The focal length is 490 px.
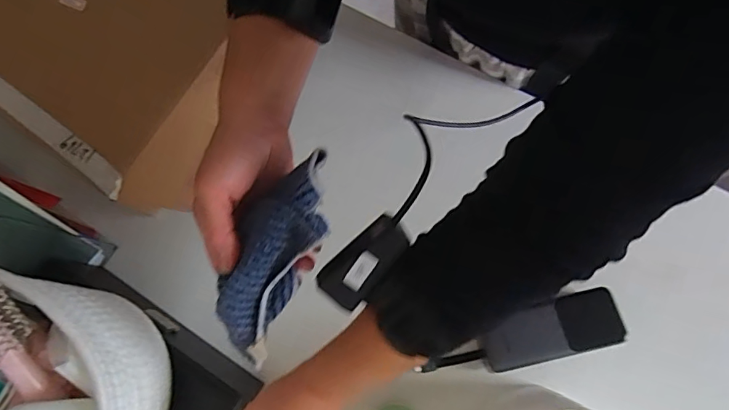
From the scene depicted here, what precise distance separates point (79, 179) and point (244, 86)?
40.4 cm

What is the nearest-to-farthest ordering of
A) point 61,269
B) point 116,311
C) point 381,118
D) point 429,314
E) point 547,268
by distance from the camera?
point 547,268
point 429,314
point 116,311
point 61,269
point 381,118

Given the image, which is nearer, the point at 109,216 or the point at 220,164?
the point at 220,164

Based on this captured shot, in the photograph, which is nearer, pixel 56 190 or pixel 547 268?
pixel 547 268

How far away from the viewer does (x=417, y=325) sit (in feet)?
1.045

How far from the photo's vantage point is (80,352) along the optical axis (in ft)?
1.005

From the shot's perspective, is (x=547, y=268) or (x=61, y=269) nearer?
(x=547, y=268)

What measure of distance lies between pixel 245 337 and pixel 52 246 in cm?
29.3

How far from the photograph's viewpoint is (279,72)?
0.361m

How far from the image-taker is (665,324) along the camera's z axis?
0.514m

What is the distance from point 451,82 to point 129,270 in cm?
49.3

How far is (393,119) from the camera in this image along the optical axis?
58.2cm

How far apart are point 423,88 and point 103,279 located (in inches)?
16.49

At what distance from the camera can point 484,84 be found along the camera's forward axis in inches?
22.88

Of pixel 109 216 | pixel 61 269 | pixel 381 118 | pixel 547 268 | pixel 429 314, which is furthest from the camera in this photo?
pixel 109 216

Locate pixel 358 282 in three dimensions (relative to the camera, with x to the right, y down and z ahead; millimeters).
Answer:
(-4, 52, 327)

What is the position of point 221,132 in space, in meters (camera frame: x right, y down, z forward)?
(-0.101, -0.052, 0.347)

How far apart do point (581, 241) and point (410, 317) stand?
0.381 ft

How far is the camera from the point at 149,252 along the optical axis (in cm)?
69.5

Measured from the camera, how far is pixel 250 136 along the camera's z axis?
345 millimetres

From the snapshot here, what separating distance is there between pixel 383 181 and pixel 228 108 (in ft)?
0.850

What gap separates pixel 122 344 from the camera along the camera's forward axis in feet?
1.199

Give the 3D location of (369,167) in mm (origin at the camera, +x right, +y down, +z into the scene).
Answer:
(5, -45, 578)
